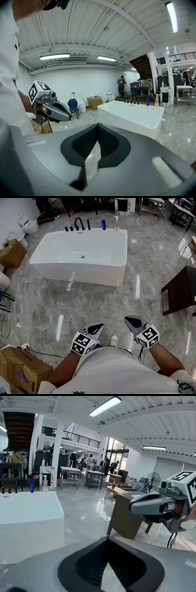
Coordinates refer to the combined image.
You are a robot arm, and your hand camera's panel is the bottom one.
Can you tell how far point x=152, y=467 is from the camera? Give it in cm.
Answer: 514.0 cm
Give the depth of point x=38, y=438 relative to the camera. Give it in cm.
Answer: 345.7 cm
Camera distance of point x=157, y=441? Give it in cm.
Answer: 304.7 cm
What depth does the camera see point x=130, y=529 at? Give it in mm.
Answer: 1153 mm
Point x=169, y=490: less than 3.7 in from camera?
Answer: no
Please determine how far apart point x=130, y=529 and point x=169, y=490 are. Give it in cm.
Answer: 113.0 cm
